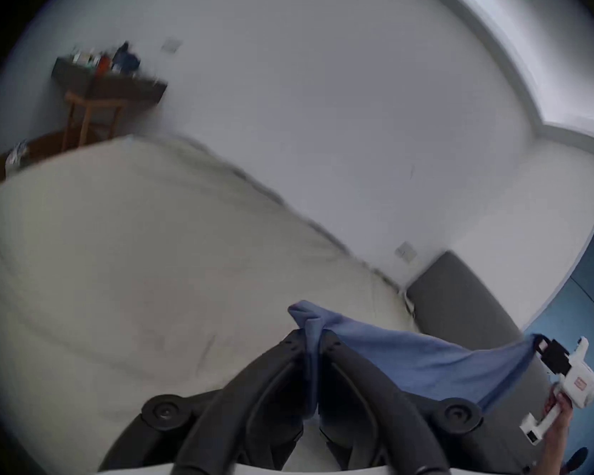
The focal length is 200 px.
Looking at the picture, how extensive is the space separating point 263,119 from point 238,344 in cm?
107.7

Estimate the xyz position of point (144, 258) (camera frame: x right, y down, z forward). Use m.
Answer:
(-0.387, 0.048, 0.419)

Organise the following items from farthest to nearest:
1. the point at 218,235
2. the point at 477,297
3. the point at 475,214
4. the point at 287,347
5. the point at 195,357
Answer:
the point at 475,214, the point at 477,297, the point at 218,235, the point at 195,357, the point at 287,347

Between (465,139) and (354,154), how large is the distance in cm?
78.3

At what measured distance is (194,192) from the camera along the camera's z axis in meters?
0.761

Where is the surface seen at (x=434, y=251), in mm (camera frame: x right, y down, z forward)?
(1012, 95, 1263)

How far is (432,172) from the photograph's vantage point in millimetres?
1030

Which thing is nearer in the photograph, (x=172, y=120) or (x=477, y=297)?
(x=477, y=297)

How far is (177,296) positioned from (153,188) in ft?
1.434

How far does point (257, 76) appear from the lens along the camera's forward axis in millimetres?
887

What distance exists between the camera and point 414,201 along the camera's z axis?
1128 millimetres

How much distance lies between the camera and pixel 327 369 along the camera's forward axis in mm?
79

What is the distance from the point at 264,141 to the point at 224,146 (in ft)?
0.807

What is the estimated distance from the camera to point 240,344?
42.8 cm

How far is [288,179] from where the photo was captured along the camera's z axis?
114.6 centimetres

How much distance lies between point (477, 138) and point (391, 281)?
1.239m

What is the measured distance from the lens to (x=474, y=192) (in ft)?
3.388

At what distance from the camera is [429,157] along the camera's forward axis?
39.14 inches

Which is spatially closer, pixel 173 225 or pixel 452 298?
pixel 173 225

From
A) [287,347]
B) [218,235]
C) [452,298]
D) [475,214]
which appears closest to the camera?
[287,347]

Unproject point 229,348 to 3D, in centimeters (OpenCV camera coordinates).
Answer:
(-15.7, 25.0, 40.1)

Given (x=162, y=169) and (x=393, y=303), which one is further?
(x=393, y=303)

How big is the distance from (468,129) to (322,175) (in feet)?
3.412
